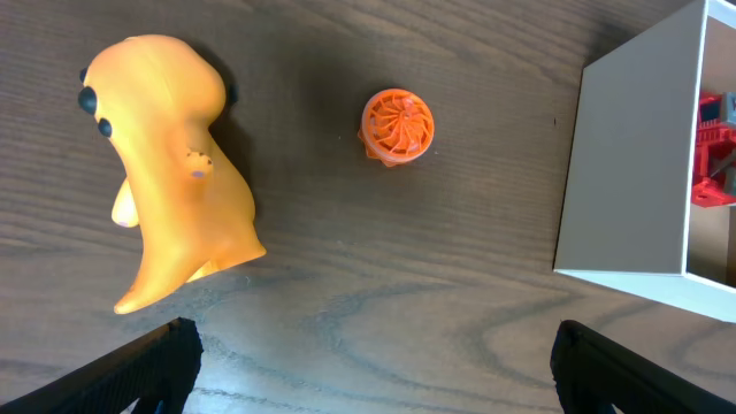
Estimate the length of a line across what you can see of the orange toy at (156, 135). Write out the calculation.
Actual size ≈ 13.0 cm
Endpoints: (133, 37), (190, 281)
Size in pixels = √((190 - 133)² + (281 - 37)²) = 251 px
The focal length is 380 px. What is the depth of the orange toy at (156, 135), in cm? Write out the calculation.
Depth = focal length · actual size / size in pixels = 380 · 13.0 / 251 = 19.7 cm
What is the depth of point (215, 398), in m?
0.230
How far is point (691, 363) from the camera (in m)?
0.322
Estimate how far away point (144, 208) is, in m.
0.182
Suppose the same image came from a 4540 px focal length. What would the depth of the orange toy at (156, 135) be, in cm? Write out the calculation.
Depth = focal length · actual size / size in pixels = 4540 · 13.0 / 251 = 235.1 cm
